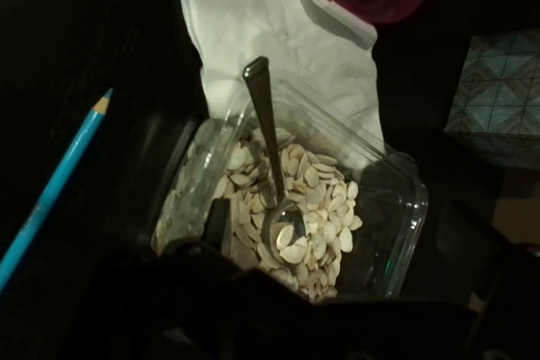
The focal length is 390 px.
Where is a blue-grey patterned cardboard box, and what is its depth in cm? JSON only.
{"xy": [527, 85], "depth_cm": 36.8}
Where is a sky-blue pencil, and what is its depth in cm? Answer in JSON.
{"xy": [29, 224], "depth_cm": 18.7}
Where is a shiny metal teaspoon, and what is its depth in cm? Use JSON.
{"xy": [274, 159], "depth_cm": 20.7}
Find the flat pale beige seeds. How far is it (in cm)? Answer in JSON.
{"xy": [323, 217], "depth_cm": 28.2}
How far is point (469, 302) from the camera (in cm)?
51.9
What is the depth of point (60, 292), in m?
0.207
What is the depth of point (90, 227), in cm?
21.1
